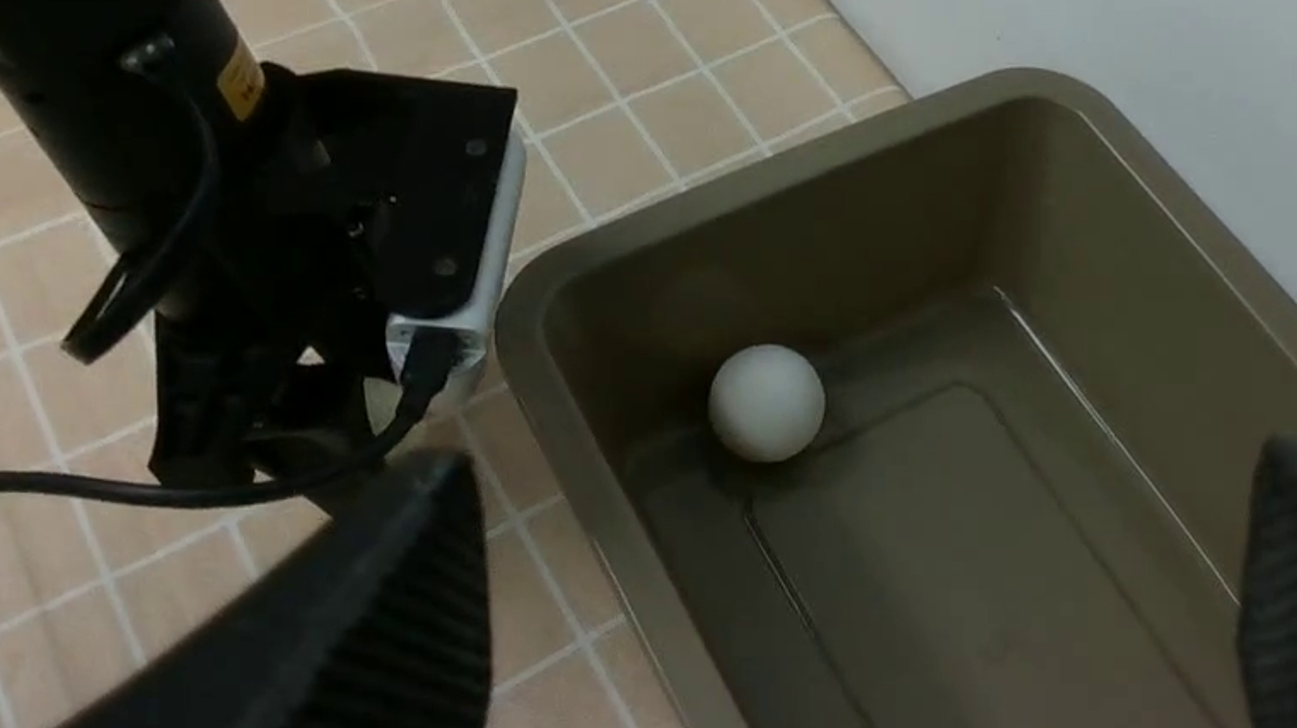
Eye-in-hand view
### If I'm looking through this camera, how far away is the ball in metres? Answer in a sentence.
The camera is separated from the ball by 0.518m.

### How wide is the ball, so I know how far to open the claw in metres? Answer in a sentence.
To fit around the ball, the fingers should spread 0.038m.

